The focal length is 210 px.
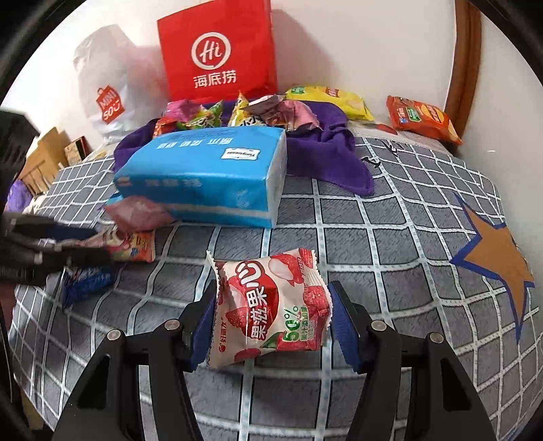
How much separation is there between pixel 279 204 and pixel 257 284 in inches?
4.06

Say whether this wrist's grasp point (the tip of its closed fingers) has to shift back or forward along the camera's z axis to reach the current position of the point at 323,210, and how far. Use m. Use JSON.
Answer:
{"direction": "forward", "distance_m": 0.053}

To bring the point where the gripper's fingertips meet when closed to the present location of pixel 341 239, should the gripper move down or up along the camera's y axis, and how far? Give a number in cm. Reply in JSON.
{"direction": "up", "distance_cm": 3.0}

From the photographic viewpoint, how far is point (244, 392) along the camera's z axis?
0.088m

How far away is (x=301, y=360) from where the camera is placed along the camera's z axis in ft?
0.323

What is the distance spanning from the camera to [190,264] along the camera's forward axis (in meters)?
0.150

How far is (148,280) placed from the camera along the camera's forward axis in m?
0.139

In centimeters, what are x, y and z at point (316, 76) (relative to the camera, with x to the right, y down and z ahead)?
(9.3, -35.7, 38.0)

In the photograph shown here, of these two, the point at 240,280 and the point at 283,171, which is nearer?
the point at 240,280

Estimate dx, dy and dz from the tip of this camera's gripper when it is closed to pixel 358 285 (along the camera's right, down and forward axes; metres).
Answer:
(0.056, 0.001, 0.004)

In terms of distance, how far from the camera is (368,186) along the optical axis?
0.196 metres

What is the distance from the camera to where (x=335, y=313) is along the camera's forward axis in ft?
0.304

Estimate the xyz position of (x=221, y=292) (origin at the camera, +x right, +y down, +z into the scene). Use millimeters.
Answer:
(-27, 30, 97)

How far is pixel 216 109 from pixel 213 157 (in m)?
0.177

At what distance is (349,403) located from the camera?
80 mm

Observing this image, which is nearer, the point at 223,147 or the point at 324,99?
the point at 223,147

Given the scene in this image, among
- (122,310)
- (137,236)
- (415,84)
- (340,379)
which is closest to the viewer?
(340,379)

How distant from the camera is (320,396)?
85 mm

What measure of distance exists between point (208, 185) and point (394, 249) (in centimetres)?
15.1

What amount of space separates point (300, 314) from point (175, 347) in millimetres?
59

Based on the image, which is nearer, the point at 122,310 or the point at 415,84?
the point at 122,310

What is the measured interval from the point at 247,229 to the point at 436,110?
52.1 cm

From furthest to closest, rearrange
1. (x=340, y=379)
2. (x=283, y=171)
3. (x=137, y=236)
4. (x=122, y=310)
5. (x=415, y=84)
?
1. (x=415, y=84)
2. (x=283, y=171)
3. (x=137, y=236)
4. (x=122, y=310)
5. (x=340, y=379)

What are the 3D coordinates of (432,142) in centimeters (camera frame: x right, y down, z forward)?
(33.7, -19.1, 32.5)

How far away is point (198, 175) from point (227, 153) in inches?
1.10

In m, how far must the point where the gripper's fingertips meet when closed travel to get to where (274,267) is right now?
0.026

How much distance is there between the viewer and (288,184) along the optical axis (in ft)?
0.684
